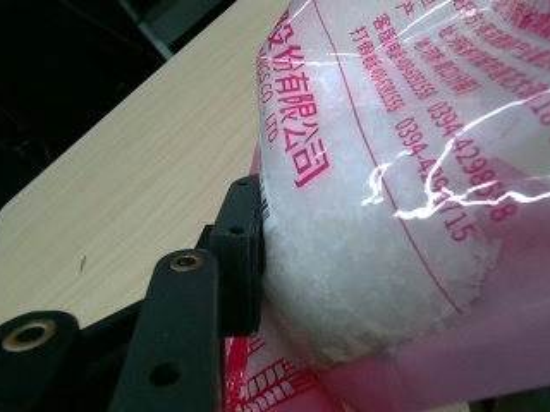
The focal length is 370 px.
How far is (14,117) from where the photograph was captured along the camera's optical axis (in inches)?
49.25

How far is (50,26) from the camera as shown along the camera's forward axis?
1202 mm

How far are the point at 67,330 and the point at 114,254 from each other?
0.266 meters

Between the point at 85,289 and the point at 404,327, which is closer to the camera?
the point at 404,327

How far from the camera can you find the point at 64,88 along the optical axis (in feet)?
4.227

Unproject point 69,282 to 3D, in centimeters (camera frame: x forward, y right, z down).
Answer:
(31.3, -16.7, 6.2)

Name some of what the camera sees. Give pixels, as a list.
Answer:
- bag [451, 172]

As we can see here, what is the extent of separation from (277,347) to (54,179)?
43.7 centimetres

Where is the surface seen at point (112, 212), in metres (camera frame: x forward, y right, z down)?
(0.340, -0.144, 0.005)

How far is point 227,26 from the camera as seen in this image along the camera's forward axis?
1.466 feet

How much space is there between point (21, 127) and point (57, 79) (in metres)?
0.199

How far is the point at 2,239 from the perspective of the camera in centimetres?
42.0

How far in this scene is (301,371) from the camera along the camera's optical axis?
0.094 m

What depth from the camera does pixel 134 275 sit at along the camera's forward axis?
0.277m

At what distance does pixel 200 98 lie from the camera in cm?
37.7

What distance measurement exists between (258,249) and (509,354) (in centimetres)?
4.9

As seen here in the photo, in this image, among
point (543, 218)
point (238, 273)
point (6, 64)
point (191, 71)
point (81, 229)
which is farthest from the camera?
point (6, 64)

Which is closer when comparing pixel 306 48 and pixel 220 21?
pixel 306 48
